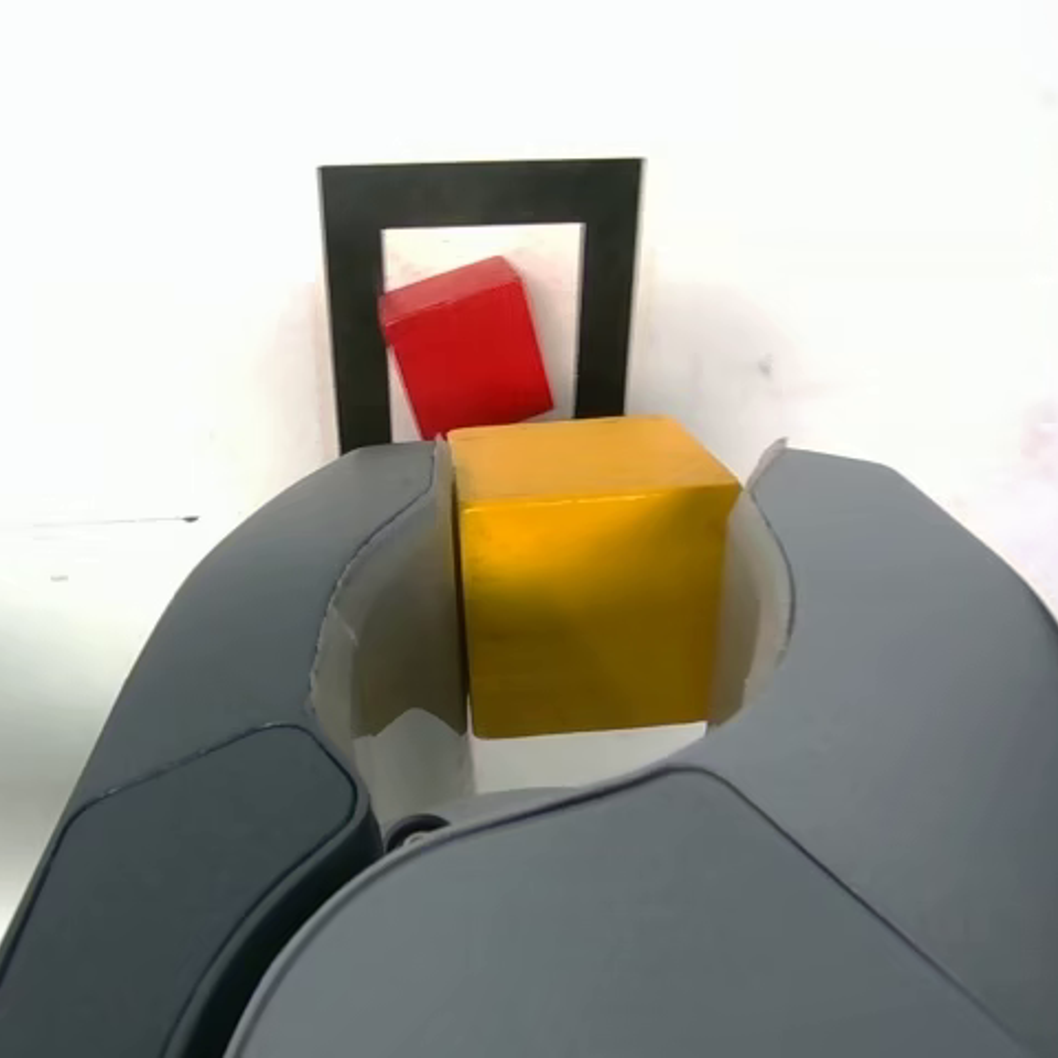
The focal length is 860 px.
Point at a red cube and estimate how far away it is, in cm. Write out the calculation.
Location: (459, 329)
Edges: (400, 374), (534, 329)
Span in pixels = sqrt((534 - 400)**2 + (374 - 329)**2) = 141 px
Real span ~ 3.9 cm
Depth = focal length * real span / span in pixels = 860 * 3.9 / 141 = 23.8 cm
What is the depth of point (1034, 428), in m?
0.31
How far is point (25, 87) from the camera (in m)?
0.23
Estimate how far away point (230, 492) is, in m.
0.29
